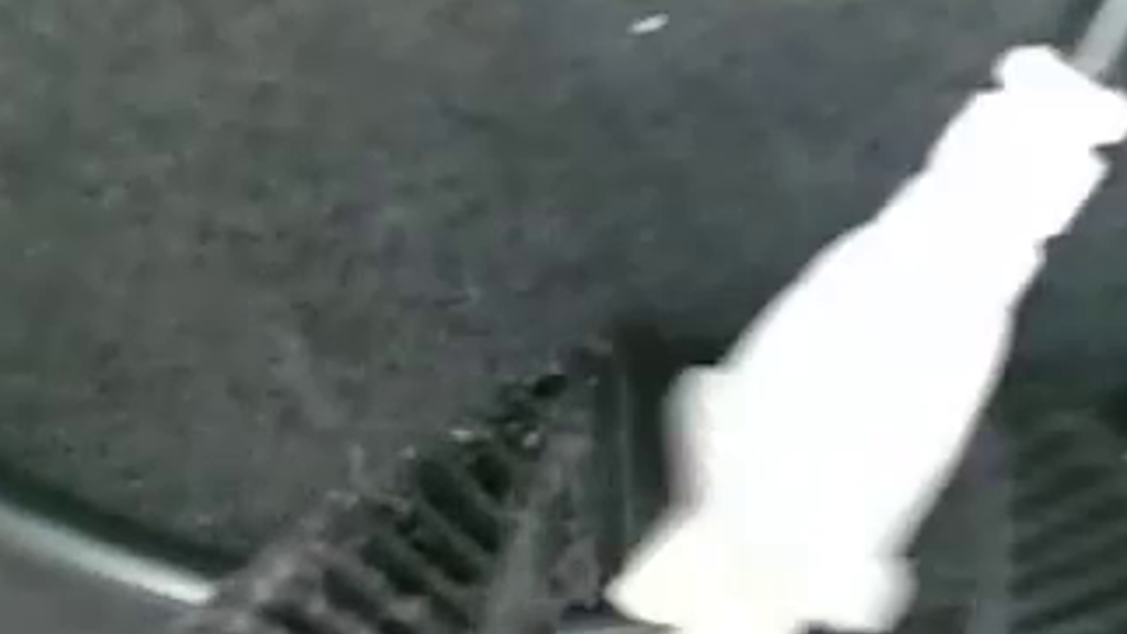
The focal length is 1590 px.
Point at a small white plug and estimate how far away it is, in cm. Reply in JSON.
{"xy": [817, 443], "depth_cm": 11.7}
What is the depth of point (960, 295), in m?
0.115
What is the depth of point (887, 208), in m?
0.116
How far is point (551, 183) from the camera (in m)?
0.115
